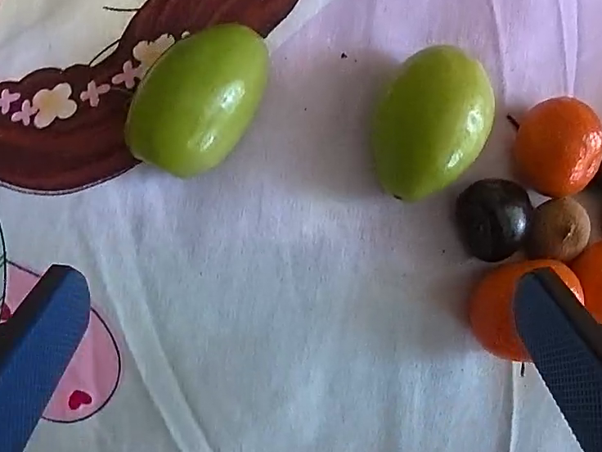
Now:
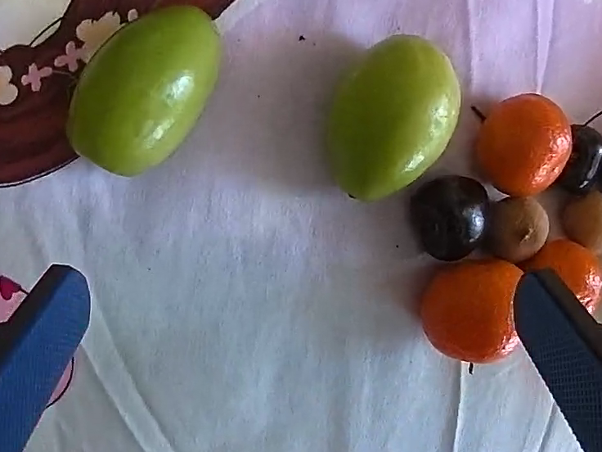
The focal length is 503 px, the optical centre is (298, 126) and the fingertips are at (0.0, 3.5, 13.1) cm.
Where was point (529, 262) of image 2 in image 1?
[575, 261]
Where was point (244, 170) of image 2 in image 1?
[293, 178]
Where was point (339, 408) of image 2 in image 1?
[389, 417]
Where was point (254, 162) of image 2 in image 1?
[302, 170]
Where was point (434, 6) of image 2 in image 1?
[465, 23]
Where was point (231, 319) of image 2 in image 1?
[281, 325]
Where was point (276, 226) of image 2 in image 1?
[325, 231]
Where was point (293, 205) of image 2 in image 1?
[340, 210]
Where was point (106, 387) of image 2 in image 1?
[152, 394]
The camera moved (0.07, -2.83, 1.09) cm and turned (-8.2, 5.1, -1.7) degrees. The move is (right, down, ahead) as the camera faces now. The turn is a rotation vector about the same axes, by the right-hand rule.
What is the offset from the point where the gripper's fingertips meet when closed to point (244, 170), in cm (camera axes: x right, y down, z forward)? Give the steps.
Match in image 1: (293, 178)
Lens distortion: small
Corrected for the turn = (293, 178) rotated by (8.2, -5.1, 1.7) degrees = (248, 105)
Disparity in y = 105 - 170 = -65 px
Pixels from centre = 105 - 126 = -21 px
Depth = (focal length * move down - pixels from centre * move ahead) / disparity = (503 * (-2.83) - (-21) * 1.09) / (-65) = (-1423.49 - (-22.89)) / (-65) = -1400.6 / (-65) = 21.5 cm
Right of the camera = (x - centre x) * depth / focal length = (244 - 298) * 21.5 / 503 = -2.3 cm
Down from the camera = (y - centre y) * depth / focal length = (170 - 126) * 21.5 / 503 = 1.9 cm
From the fingertips = (right, down, depth) - fingertips = (-2.3, 1.9, 21.5) - (0.0, 3.5, 13.1) = (-2.3, -1.6, 8.4) cm
If I closed now, would that point be between the fingertips? no
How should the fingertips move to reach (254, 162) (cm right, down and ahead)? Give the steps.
Match in image 1: (302, 170)
Lens distortion: small
Corrected for the turn = (302, 170) rotated by (8.2, -5.1, 1.7) degrees = (257, 97)
Disparity in y = 97 - 162 = -65 px
Pixels from centre = 97 - 126 = -29 px
Depth = (focal length * move down - pixels from centre * move ahead) / disparity = (503 * (-2.83) - (-29) * 1.09) / (-65) = (-1423.49 - (-31.61)) / (-65) = -1391.88 / (-65) = 21.4 cm
Right of the camera = (x - centre x) * depth / focal length = (254 - 298) * 21.4 / 503 = -1.9 cm
Down from the camera = (y - centre y) * depth / focal length = (162 - 126) * 21.4 / 503 = 1.5 cm
From the fingertips = (right, down, depth) - fingertips = (-1.9, 1.5, 21.4) - (0.0, 3.5, 13.1) = (-1.9, -2.0, 8.3) cm
If I closed now, would that point be between the fingertips? no
